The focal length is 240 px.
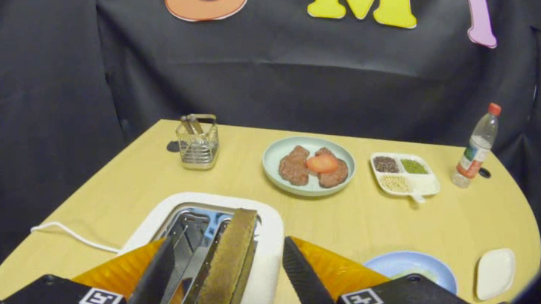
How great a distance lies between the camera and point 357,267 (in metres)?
0.10

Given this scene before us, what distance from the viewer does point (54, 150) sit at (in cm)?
52.6

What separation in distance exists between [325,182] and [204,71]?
0.52m

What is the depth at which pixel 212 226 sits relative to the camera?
198 millimetres

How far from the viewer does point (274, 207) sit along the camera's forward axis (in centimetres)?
42.0

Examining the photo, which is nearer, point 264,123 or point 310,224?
point 310,224

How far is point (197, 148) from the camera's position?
1.549 ft

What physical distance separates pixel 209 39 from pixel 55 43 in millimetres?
509

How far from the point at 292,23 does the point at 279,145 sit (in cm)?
41.3

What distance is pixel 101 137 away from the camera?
0.71m

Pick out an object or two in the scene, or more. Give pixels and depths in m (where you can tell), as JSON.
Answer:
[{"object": "small white tray", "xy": [495, 273]}, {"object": "blue plate", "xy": [413, 265], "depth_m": 0.276}]

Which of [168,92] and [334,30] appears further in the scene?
[168,92]

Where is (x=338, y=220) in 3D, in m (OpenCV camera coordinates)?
(0.123, 0.138, 0.397)

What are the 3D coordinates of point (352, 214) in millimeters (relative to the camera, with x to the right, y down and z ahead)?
(152, 131, 409)

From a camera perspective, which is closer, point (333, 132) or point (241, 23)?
point (241, 23)

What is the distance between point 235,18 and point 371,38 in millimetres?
420

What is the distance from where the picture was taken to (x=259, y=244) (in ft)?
0.55

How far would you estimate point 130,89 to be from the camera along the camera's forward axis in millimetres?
714
